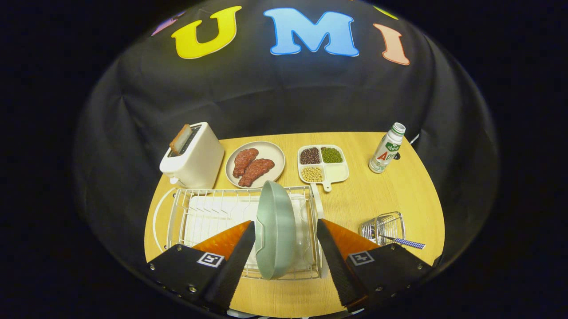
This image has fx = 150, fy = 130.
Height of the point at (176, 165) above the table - 17 centimetres
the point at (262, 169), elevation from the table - 2 centimetres
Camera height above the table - 37 centimetres
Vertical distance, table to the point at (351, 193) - 0 centimetres
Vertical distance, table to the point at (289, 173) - 0 centimetres
